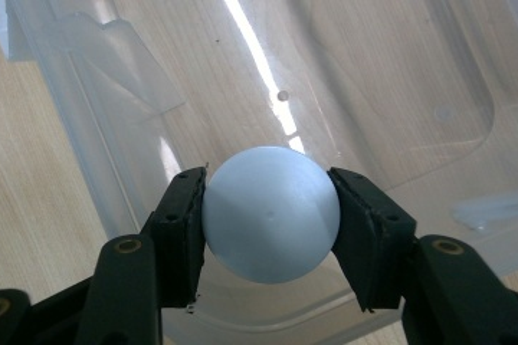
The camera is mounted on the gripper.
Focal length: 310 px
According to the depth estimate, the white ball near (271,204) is 3 in from the camera.
